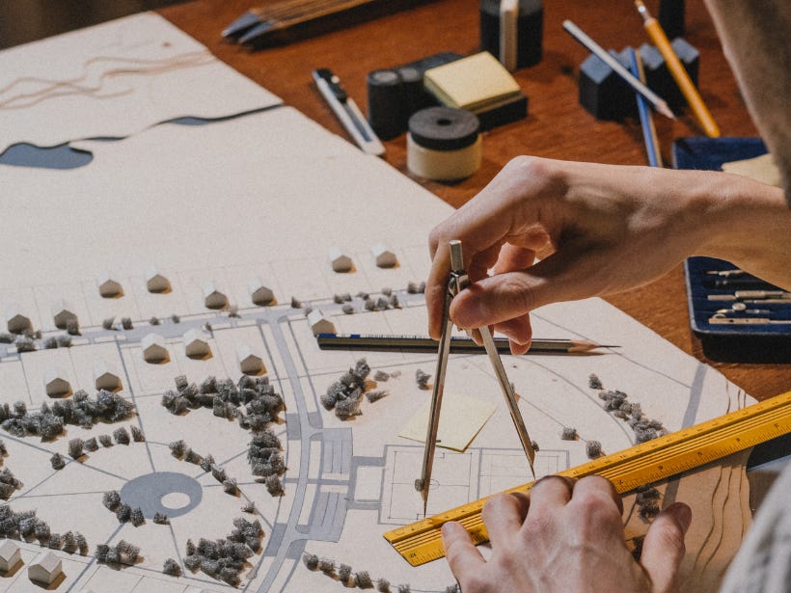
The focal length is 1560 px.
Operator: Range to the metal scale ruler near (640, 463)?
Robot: About 87.0 centimetres.
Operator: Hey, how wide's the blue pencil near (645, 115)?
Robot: About 0.8 centimetres.
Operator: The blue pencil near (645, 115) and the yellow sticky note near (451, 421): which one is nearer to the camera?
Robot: The yellow sticky note.
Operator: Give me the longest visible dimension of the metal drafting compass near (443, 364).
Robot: About 14.8 centimetres.
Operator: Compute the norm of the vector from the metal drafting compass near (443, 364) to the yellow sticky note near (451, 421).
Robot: About 6.2 centimetres.
